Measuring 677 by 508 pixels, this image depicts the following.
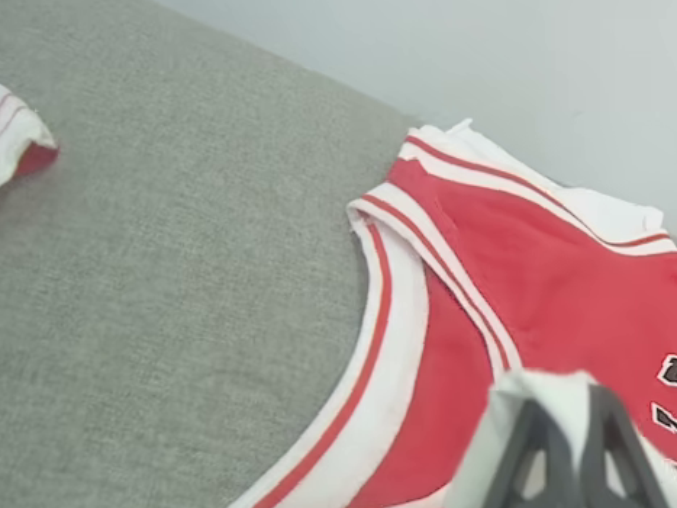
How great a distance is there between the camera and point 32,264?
8.77 inches

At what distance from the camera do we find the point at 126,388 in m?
0.200

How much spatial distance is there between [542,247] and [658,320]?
6.8cm

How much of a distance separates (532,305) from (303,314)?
96 millimetres

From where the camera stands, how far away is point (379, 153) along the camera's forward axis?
358 mm

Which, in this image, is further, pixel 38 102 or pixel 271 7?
pixel 271 7

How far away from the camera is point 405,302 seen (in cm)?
25.6

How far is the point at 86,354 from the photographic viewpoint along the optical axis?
0.670 ft

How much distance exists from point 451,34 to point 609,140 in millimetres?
161

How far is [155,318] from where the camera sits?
0.724ft

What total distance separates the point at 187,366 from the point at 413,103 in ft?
1.416

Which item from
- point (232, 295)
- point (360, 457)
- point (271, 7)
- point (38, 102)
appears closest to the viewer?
point (360, 457)

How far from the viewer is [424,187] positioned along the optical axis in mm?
311

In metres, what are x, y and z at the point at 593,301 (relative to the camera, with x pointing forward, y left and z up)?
(0.303, -0.112, -0.019)

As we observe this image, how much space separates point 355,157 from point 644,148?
372 millimetres

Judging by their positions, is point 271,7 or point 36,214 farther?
point 271,7

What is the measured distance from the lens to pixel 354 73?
595mm

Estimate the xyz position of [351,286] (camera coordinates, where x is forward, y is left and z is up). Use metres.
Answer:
(0.261, -0.005, -0.012)

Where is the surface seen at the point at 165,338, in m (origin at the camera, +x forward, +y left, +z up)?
(0.216, 0.047, -0.025)

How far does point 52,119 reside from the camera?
28.1cm

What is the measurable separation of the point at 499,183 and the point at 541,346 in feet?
0.329

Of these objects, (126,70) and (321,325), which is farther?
(126,70)

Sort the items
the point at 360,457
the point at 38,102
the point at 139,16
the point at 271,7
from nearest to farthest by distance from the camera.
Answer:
1. the point at 360,457
2. the point at 38,102
3. the point at 139,16
4. the point at 271,7
